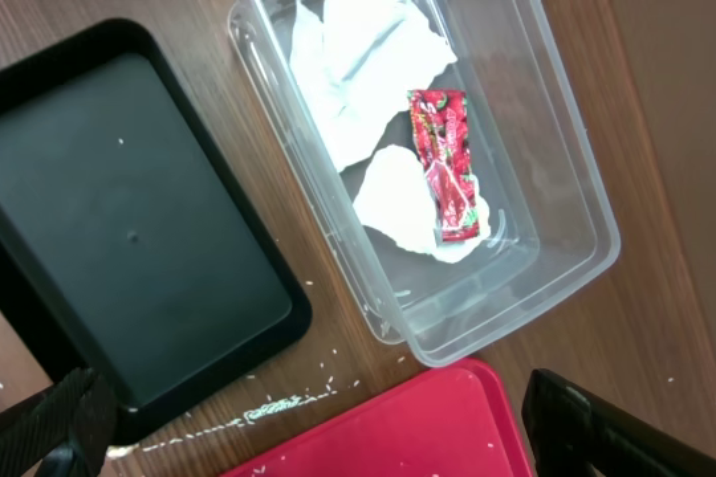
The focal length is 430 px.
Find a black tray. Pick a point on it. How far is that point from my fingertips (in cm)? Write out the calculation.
Where the fingertips would meet: at (314, 391), depth ~ 9.5 cm
Black tray: at (60, 164), depth ~ 32.8 cm
Forward = object depth - fingertip depth = 32.8 - 9.5 = 23.3 cm
Right of the fingertips ~ -19.8 cm
Down from the fingertips ~ -9.1 cm
Distance = sqrt(forward**2 + right**2 + down**2) = sqrt(23.3**2 + (-19.8)**2 + (-9.1)**2) = 31.9 cm
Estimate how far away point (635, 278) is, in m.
0.461
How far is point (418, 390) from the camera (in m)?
0.407
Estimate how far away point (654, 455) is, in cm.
5.9
